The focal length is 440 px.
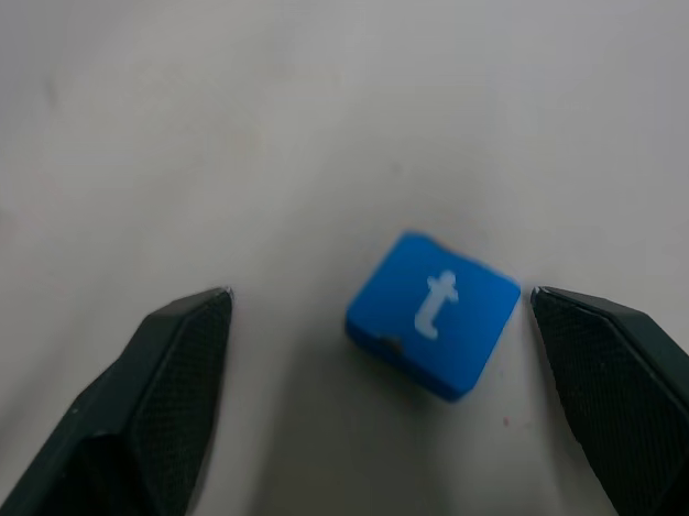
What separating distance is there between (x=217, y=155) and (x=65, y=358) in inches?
2.65

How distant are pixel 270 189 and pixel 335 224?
0.022 m

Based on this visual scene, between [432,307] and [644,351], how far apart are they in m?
0.039

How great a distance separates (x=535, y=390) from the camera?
3.72 inches

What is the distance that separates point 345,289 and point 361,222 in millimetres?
21

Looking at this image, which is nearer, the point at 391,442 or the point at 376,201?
the point at 391,442

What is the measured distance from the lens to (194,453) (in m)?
0.076

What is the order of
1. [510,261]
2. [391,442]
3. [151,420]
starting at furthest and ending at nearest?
[510,261], [391,442], [151,420]

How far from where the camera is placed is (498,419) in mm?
90

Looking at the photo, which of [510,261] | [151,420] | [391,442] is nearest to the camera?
[151,420]

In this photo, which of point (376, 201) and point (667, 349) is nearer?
point (667, 349)

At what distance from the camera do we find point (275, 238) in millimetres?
113

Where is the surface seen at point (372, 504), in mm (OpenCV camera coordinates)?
(5, 46, 80)

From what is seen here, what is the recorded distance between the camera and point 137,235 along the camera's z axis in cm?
11.2

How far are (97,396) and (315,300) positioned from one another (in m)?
0.053

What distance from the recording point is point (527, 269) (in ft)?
0.355

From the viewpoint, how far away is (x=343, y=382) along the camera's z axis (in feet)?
0.305

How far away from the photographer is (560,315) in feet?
0.284

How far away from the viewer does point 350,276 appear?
0.353 ft

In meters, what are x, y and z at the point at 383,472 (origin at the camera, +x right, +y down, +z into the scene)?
(0.007, 0.041, 0.083)

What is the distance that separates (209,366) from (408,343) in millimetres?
40

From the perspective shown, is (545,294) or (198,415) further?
(545,294)

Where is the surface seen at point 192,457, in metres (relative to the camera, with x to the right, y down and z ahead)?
(-0.026, 0.035, 0.074)
